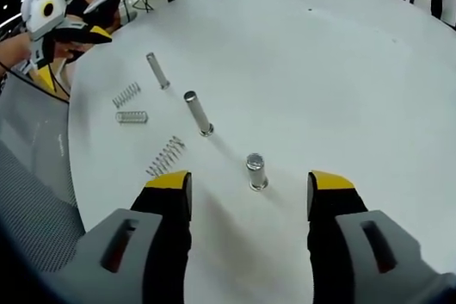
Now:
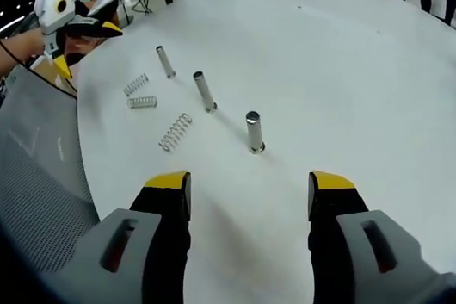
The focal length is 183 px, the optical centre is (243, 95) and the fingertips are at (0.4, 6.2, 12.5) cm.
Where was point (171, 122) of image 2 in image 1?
[161, 144]
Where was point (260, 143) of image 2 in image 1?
[261, 181]
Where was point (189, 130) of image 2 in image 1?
[181, 156]
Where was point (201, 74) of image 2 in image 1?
[194, 95]
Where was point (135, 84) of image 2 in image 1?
[126, 95]
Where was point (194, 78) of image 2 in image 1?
[186, 100]
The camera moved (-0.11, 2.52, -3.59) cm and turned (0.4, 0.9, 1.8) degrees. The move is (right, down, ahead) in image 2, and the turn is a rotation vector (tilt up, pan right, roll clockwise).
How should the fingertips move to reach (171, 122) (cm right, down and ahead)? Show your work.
Same point in image 1: (161, 144)
Lens distortion: too large to triangulate
Depth by eye ≈ 22.5 cm
Right of the camera ≈ -9.4 cm
Down from the camera ≈ 3.6 cm
From the fingertips = (right, down, depth) − fingertips = (-9.4, 3.6, 22.5) − (0.4, 6.2, 12.5) = (-9.8, -2.6, 10.0) cm
Would closing now pinch that exact spot? no
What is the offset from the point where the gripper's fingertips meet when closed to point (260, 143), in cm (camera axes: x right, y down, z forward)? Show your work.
Same point in image 1: (261, 181)
Lens distortion: too large to triangulate
Depth by eye ≈ 17.8 cm
Right of the camera = (x − centre x) × depth / focal length = (260 − 243) × 17.8 / 183 = 1.7 cm
Down from the camera = (y − centre y) × depth / focal length = (143 − 95) × 17.8 / 183 = 4.7 cm
From the fingertips = (right, down, depth) − fingertips = (1.7, 4.7, 17.8) − (0.4, 6.2, 12.5) = (1.3, -1.5, 5.3) cm
Would closing now pinch that exact spot? no
